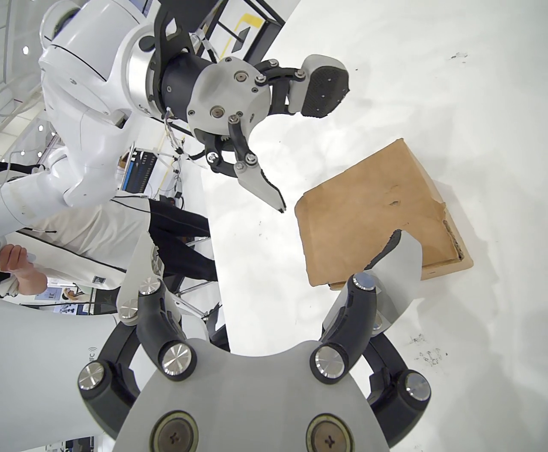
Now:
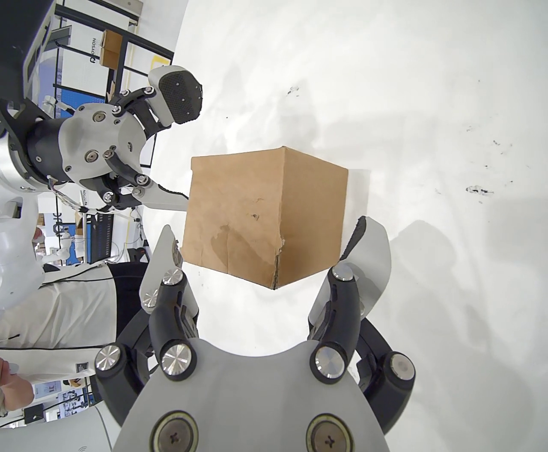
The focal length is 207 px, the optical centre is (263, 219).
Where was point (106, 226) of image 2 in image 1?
[147, 168]
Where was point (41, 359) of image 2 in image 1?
[64, 262]
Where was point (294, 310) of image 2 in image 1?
hidden
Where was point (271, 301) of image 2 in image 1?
hidden
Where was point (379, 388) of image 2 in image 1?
on the gripper
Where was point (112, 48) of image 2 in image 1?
out of view
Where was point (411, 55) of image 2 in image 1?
out of view
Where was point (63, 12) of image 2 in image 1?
out of view
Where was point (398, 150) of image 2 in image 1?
out of view
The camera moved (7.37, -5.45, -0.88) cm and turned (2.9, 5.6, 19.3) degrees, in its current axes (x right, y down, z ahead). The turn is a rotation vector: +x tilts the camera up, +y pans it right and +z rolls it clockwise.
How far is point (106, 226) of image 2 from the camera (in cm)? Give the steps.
In image 1: (147, 168)
Lens distortion: small
With the camera's turn undone = (147, 168) rotated by (-2.9, -5.6, -19.3) degrees = (110, 223)
Parallax in x = 110 − 106 = 4 px, too small to triangulate
Depth by eye ≈ 269.4 cm
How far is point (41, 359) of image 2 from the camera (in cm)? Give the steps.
In image 1: (64, 262)
Lens distortion: too large to triangulate
Depth by eye ≈ 61.4 cm
